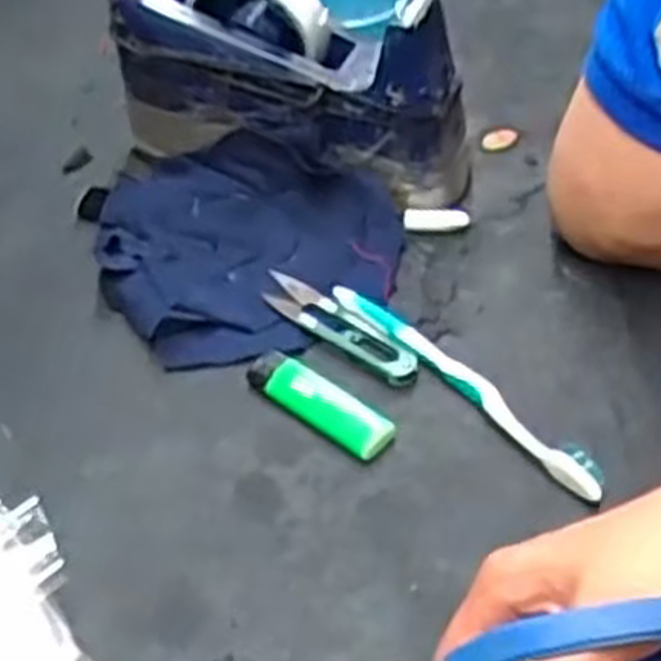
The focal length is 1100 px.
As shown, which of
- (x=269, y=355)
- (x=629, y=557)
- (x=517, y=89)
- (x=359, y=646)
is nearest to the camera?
(x=629, y=557)

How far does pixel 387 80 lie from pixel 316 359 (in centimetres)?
15.2

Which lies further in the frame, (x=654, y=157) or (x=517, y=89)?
(x=517, y=89)

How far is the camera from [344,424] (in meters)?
0.525

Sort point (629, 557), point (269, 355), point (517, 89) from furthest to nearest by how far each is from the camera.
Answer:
point (517, 89) → point (269, 355) → point (629, 557)

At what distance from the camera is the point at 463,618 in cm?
35.5

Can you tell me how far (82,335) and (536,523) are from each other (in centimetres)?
25.4

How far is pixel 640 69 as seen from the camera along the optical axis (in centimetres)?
49.8

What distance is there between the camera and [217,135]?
0.640 meters

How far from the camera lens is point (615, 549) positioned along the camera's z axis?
330mm

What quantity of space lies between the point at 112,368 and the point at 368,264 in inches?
5.80

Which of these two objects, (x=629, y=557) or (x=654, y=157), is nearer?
(x=629, y=557)

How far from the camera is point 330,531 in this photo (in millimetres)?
490

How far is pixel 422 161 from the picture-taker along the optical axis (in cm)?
60.6

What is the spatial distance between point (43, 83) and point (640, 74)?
1.435ft

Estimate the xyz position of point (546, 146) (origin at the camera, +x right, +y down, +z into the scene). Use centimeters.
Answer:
(13.2, -11.2, 66.4)

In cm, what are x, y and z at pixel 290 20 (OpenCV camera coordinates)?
(-2.2, -16.9, 59.6)

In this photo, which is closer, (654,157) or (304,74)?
(654,157)

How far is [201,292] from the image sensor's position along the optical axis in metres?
0.584

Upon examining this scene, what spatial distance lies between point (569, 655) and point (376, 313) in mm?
284

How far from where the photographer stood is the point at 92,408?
54.7 centimetres

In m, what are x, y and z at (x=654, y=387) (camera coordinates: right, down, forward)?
(0.158, 0.028, 0.531)

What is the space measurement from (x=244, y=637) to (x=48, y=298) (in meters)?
0.230
